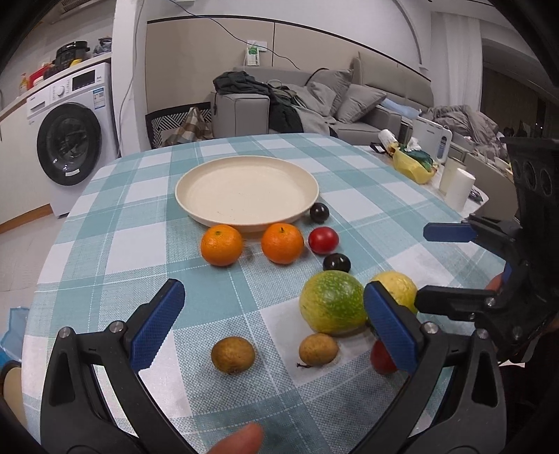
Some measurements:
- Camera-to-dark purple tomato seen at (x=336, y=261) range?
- That's 18.7 cm.
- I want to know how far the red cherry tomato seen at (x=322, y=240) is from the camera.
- Around 20.9 cm.
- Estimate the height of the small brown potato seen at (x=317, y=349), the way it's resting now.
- Its top is 2.4 cm up.
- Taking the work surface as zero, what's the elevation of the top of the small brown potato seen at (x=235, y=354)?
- Its top is 2.7 cm up.
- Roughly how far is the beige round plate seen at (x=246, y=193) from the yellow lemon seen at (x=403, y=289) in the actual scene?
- I'd say 24.0 cm.
